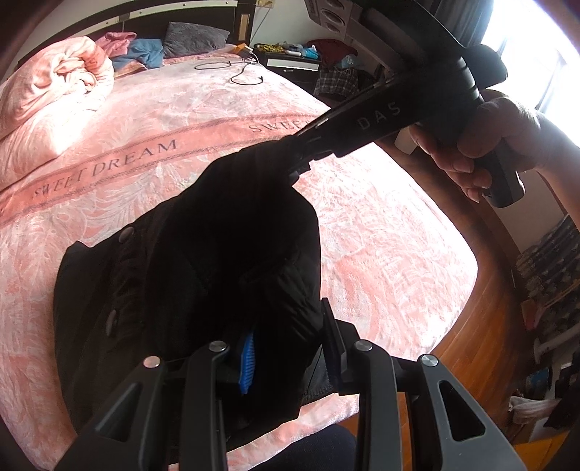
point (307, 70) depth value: 1.39 m.
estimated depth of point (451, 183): 1.63 m.
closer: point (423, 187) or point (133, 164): Point (133, 164).
